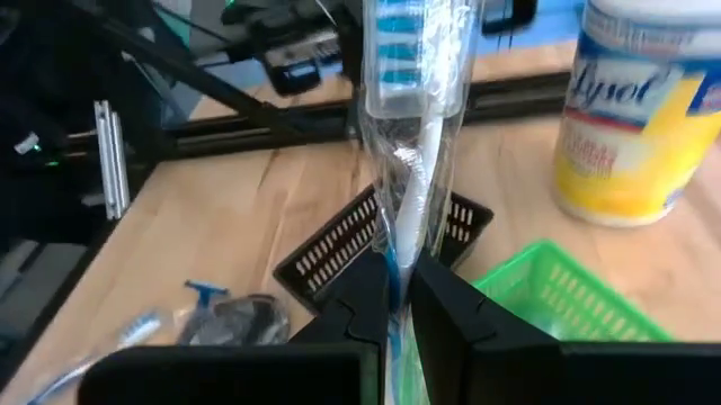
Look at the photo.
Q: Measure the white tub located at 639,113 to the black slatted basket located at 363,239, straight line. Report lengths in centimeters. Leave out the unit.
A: 24.5
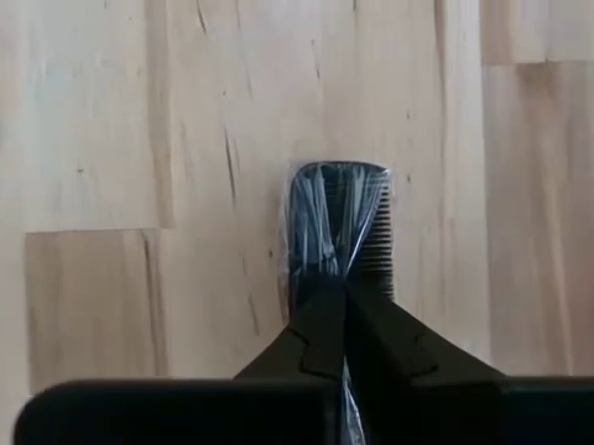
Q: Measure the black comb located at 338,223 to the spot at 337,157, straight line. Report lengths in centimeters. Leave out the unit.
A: 1.8
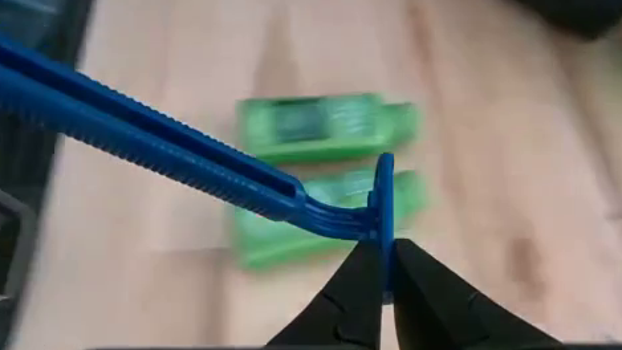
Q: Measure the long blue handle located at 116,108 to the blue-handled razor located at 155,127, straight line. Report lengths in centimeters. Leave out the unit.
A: 0.8
